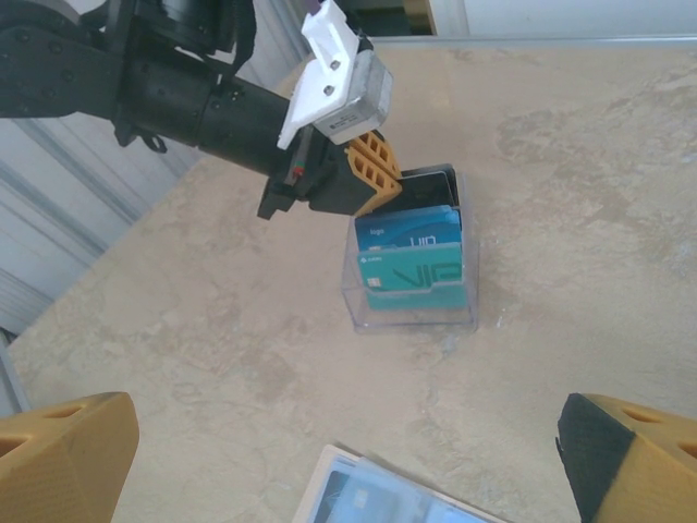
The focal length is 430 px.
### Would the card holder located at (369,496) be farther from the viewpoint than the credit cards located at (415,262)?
No.

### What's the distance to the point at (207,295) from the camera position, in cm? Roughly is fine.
50 cm from the camera.

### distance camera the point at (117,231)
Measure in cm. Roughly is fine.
Somewhere near 72 cm.

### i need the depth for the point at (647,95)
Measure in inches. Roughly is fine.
About 16 in.

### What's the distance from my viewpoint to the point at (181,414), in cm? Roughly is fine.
Close to 41 cm.

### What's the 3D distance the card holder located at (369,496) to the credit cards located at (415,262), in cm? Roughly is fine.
~17 cm

